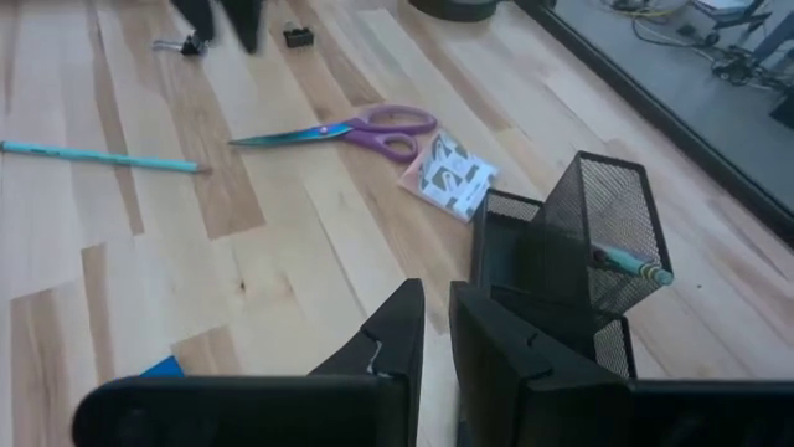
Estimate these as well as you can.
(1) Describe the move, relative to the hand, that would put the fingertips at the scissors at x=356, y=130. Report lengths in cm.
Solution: left 5.5 centimeters / up 0.2 centimeters / forward 32.5 centimeters
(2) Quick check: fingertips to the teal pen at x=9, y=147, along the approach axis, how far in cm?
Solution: 24.6 centimeters
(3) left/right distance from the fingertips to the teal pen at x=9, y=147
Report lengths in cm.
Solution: left 34.3 centimeters
